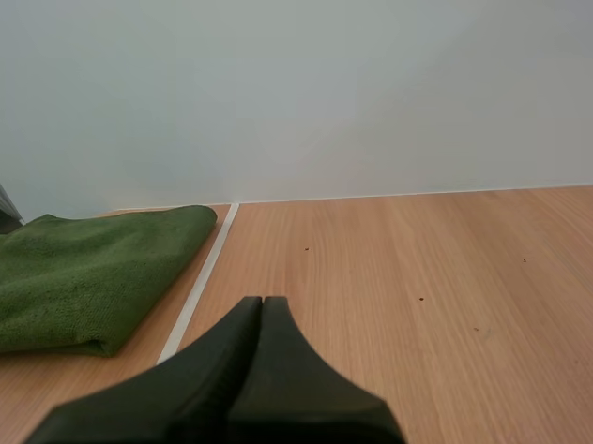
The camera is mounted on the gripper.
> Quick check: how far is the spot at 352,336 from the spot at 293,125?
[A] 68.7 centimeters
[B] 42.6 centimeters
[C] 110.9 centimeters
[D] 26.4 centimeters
D
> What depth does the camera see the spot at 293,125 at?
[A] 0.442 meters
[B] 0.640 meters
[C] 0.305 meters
A
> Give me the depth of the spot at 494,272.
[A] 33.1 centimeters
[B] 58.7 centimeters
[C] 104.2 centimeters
A
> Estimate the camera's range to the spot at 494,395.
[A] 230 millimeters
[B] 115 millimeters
A
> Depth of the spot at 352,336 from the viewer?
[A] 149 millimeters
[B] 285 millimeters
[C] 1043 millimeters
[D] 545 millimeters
B
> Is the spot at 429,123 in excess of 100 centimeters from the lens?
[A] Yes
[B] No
B
